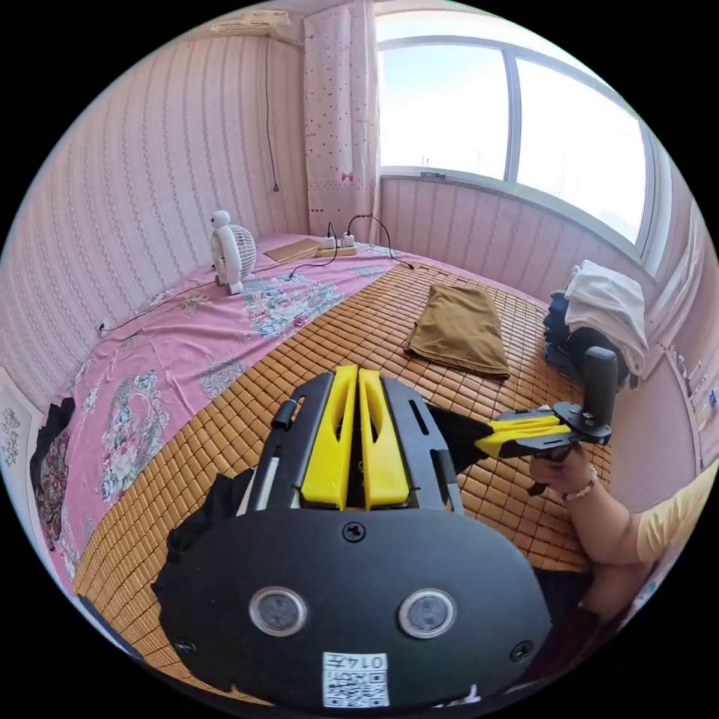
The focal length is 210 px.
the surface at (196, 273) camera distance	1115 mm
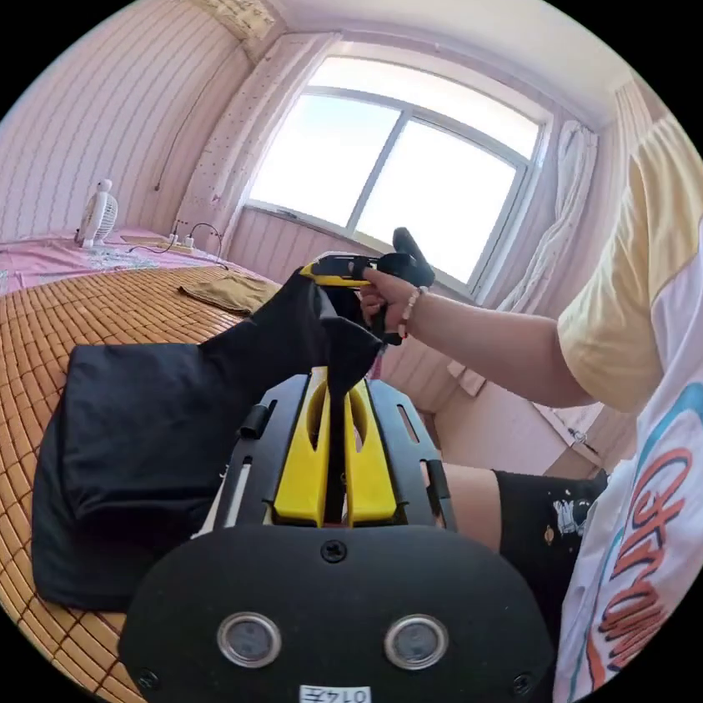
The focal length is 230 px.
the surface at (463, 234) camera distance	1893 mm
